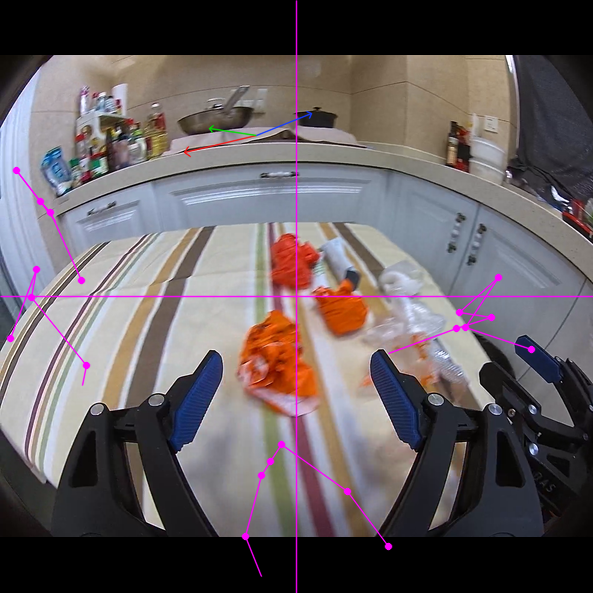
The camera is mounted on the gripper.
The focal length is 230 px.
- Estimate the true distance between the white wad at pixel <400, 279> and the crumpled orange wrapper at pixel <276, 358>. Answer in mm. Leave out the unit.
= 176
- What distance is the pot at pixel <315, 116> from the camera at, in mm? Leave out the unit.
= 734
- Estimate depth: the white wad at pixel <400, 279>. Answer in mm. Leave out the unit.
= 246
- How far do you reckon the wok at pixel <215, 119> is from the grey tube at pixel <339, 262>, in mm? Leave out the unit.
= 739
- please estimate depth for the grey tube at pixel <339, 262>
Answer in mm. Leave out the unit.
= 284
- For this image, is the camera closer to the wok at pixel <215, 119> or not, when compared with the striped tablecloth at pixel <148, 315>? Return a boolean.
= False
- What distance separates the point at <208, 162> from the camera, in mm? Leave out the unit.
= 531
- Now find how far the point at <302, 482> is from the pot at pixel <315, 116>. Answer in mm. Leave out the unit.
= 1063
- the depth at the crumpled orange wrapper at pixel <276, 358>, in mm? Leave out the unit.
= 147
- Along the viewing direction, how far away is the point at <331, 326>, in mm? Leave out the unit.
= 214
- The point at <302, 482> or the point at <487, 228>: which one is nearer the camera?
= point at <302, 482>
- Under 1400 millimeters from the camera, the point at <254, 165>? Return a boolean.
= True
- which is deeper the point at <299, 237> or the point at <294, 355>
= point at <299, 237>
